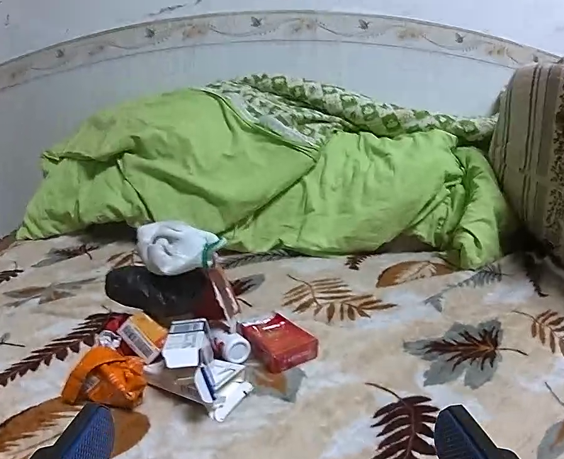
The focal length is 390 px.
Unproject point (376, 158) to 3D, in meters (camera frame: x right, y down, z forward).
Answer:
(0.195, -0.150, 0.779)

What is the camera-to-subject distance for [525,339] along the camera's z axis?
40.6 centimetres

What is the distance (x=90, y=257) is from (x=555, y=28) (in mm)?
1553

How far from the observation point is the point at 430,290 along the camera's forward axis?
1.800 ft

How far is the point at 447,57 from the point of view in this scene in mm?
1000

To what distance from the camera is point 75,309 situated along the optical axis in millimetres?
474

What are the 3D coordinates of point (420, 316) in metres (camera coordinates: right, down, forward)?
(0.182, 0.109, 0.474)

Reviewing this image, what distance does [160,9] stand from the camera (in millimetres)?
953

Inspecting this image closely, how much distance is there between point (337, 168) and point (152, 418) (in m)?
0.609

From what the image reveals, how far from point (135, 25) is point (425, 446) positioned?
1175 mm

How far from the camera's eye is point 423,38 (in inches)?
38.87

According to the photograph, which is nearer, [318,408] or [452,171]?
[318,408]

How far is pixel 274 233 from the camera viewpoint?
746mm

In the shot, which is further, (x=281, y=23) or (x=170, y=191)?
(x=281, y=23)

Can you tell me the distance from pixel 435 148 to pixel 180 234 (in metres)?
0.617

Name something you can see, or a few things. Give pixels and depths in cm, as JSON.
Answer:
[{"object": "balled white sock", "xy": [172, 246], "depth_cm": 36.4}, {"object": "red packet", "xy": [281, 343], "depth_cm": 38.6}, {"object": "crumpled orange wrapper", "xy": [106, 377], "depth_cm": 28.5}, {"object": "black bag", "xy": [155, 292], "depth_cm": 36.5}]

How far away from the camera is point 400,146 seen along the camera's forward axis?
0.789 meters

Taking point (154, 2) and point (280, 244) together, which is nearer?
point (280, 244)
